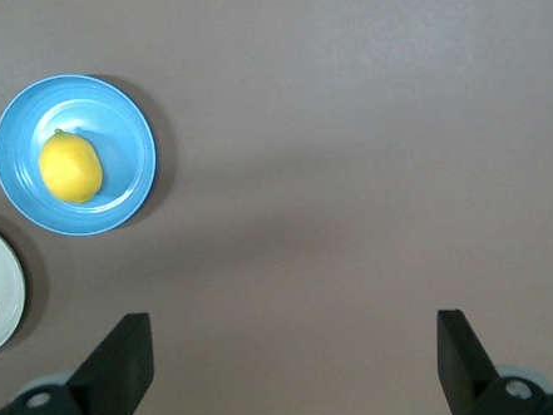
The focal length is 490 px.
Input: Is this statement true or false: the blue plate at [78, 104] is larger than the lemon in real life?
Output: True.
Input: Suppose the robot's fingers can barely span the blue plate at [78, 104]. Would they span the lemon?
Output: Yes.
Input: If the image were cropped to keep only x < width / 2, would the lemon be cut out?
Output: No.
